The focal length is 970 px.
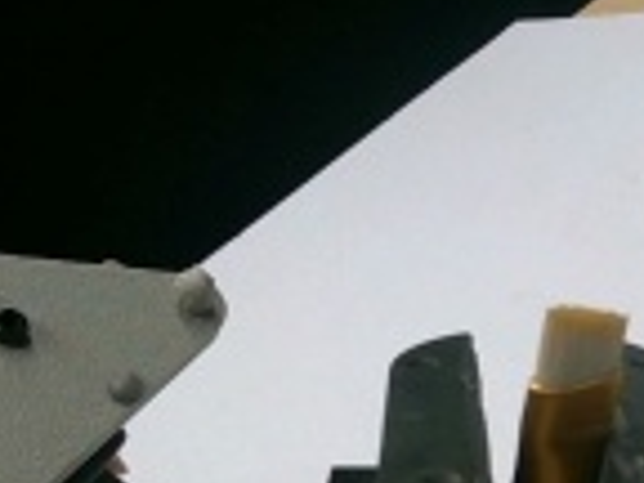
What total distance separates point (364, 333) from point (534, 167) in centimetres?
12.1

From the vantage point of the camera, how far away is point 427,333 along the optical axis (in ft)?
1.264

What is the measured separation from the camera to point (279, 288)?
497 mm

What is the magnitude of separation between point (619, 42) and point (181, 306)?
1.524 ft

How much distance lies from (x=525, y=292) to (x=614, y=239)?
41 mm

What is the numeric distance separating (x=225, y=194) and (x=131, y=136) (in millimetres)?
129

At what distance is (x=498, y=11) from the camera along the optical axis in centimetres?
137.9

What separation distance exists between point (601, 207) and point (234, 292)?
21.0cm

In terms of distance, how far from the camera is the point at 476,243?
1.395ft

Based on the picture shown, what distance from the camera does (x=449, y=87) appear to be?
61.7cm

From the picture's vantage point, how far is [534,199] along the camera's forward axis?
16.97 inches

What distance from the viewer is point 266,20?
122.9 cm

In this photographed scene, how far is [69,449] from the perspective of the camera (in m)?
0.106

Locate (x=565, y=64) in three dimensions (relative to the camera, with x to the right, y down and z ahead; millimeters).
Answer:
(138, -99, 548)

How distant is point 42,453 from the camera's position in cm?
10.4

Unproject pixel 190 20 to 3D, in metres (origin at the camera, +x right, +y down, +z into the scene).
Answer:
(-0.148, -0.252, 1.189)

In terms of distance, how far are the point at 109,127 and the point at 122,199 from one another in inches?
3.21

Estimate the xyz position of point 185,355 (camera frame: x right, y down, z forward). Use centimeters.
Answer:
(-1.6, 1.4, 12.0)
